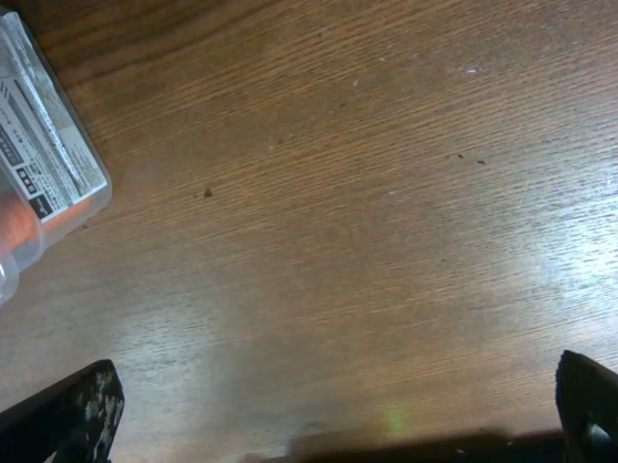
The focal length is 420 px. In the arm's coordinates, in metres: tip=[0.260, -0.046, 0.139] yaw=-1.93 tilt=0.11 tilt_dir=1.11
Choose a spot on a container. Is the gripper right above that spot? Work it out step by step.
Container: pixel (12, 181)
Where the gripper would land: (353, 185)
Gap right in the picture: about -0.144 m
Gap up in the picture: about 0.017 m
Picture right, in the arm's axes = (cos(yaw), sin(yaw)) = (cos(-1.93), sin(-1.93)) = (-0.352, -0.936)
Picture up, in the arm's axes = (-sin(yaw), cos(yaw)) = (0.936, -0.352)
Move = gap right * picture right + gap up * picture up = -0.144 * (-0.352, -0.936) + 0.017 * (0.936, -0.352) = (0.067, 0.129) m
Goal = tip + move = (0.260, -0.046) + (0.067, 0.129) = (0.327, 0.083) m
Distance to move = sqrt(0.067^2 + 0.129^2) = 0.145 m
Lined up (within 0.02 m)? 0.145 >= 0.02, so no
